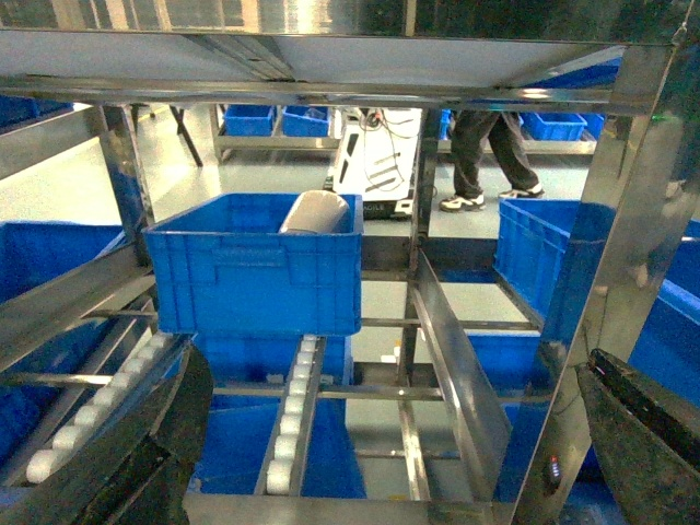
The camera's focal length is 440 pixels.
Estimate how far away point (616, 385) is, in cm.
8.7
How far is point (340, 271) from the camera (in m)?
0.646
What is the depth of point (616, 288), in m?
0.232
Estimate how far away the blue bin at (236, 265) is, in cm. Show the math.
True span ≈ 30.3 cm
Endpoints: (153, 265), (360, 265)
Span in pixels = 360 − 153 = 207 px
Depth = focal length × true span / span in pixels = 440 × 30.3 / 207 = 64.4 cm
